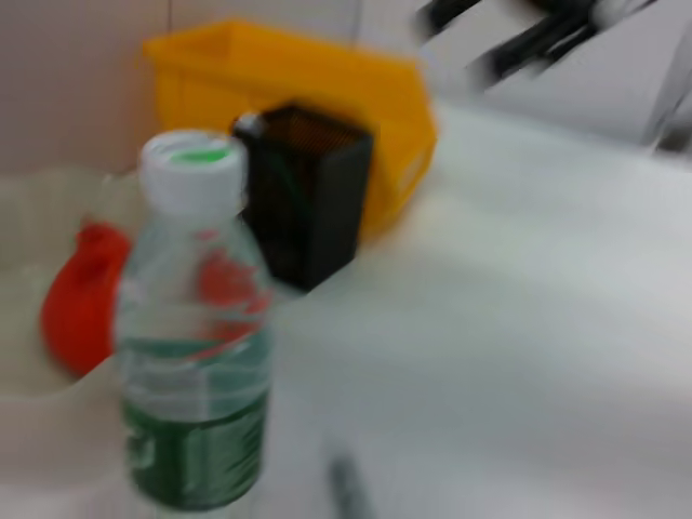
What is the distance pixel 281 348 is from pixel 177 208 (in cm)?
22.0

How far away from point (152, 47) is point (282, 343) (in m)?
0.26

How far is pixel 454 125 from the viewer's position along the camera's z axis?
2.722 feet

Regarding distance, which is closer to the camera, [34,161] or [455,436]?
[455,436]

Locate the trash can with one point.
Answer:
[324, 87]

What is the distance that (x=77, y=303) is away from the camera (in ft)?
1.14

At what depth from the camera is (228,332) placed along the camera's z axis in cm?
22.6

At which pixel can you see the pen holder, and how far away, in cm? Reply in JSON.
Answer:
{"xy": [308, 196], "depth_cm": 41.7}

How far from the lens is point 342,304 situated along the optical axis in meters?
0.46

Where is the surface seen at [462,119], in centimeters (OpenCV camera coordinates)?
(16.0, -18.5, 85.5)

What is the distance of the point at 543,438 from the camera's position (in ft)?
1.24

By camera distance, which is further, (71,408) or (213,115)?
(213,115)

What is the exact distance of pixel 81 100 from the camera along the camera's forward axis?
507 millimetres

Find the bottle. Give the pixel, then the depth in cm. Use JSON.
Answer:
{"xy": [195, 346], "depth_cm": 22.3}

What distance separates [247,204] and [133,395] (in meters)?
0.23

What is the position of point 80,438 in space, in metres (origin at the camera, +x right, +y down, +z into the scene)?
(-0.126, 0.086, 0.325)

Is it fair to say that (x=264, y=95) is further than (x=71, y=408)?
Yes

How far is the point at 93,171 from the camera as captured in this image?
0.55 metres

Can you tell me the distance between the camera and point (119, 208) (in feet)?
1.46

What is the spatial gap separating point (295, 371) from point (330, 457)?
6.8 centimetres
